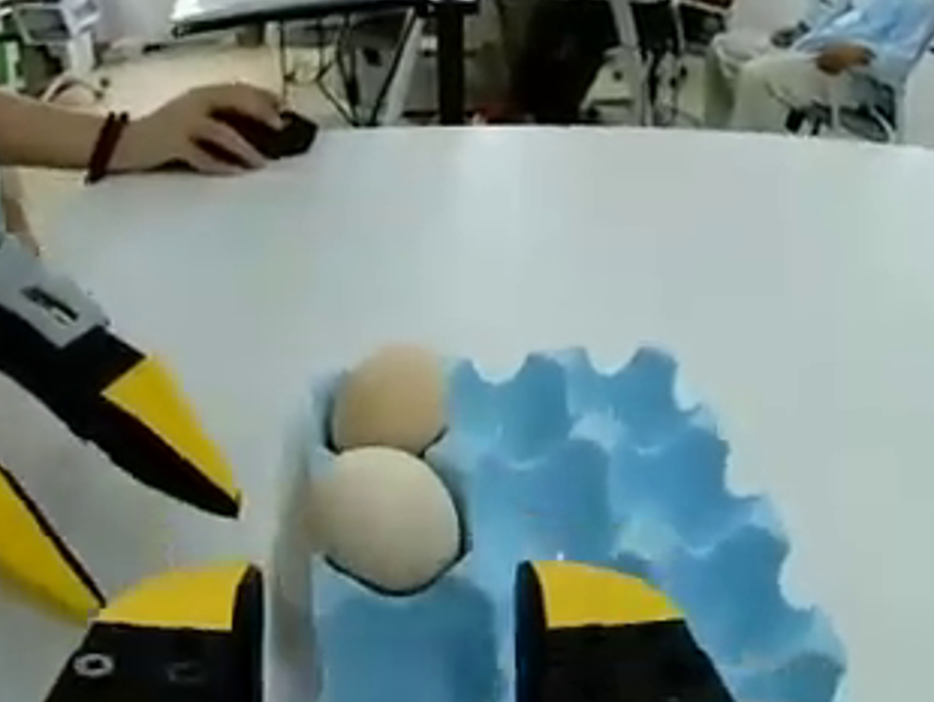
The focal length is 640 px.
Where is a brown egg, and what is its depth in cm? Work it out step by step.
Pixel: (387, 405)
Edges: (339, 397), (445, 401)
Size in the image = √((445 - 339)² + (401 - 397)²) = 106 px
Actual size ≈ 3.7 cm
Distance = focal length · actual size / size in the image = 640 · 3.7 / 106 = 22.3 cm
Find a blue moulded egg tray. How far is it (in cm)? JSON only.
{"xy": [567, 459], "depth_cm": 20.1}
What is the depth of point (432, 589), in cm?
16.1
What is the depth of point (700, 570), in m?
0.16
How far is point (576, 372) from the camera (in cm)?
24.1
